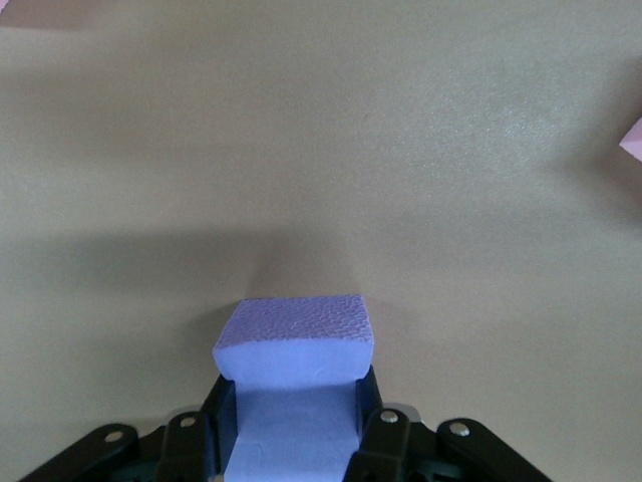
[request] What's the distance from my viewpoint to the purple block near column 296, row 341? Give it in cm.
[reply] The purple block near column 296, row 341 sits about 13.8 centimeters away.
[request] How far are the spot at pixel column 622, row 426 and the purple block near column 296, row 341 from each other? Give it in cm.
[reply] Close to 18.7 centimeters.
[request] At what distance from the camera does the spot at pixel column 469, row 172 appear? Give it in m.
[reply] Roughly 0.187 meters.
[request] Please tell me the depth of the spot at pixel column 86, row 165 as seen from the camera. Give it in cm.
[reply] Estimated at 19.2 centimeters.
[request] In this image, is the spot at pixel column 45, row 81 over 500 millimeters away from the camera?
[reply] no
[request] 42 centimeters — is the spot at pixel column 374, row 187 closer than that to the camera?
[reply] yes
